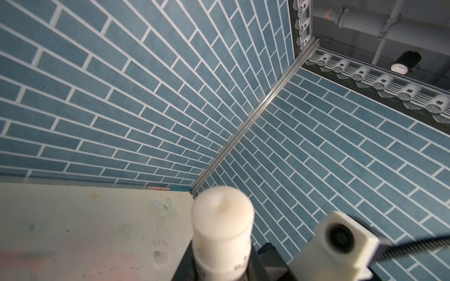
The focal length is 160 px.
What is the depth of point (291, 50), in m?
0.700
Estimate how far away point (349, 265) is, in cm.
12.4
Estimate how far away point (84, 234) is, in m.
0.392
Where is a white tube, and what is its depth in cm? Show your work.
Location: (222, 207)
Opposite edges: (193, 233), (250, 233)
Span in pixels = 250 - 193 = 57 px
True span ~ 2.2 cm
Depth = focal length * true span / span in pixels = 160 * 2.2 / 57 = 6.2 cm
